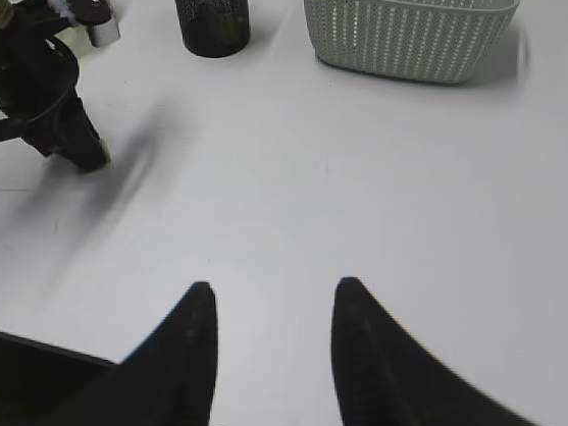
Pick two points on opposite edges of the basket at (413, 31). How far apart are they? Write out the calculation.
Physical size ≈ 17.4 cm
Opposite edges: (310, 37), (499, 37)
Apparent size = 499 - 310 = 189 px
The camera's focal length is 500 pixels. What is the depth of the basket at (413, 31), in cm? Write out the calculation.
Distance = focal length · physical size / apparent size = 500 · 17.4 / 189 = 46.0 cm
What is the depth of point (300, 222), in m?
0.400
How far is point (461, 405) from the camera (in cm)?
7.1
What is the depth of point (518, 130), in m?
0.452
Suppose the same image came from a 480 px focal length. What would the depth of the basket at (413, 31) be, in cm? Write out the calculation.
Distance = focal length · physical size / apparent size = 480 · 17.4 / 189 = 44.2 cm
